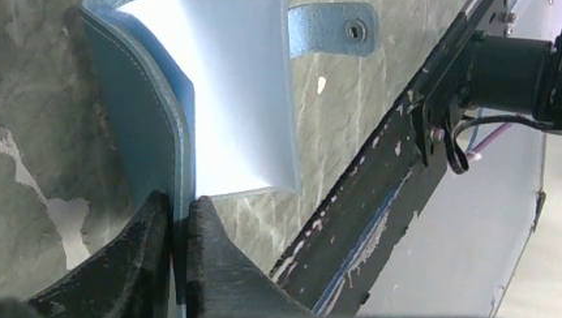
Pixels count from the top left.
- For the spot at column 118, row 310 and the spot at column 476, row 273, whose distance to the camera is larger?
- The spot at column 476, row 273
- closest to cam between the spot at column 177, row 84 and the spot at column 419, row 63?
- The spot at column 177, row 84
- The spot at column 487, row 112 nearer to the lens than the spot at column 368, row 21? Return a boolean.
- False
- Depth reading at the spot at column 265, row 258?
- Approximately 12.9 inches
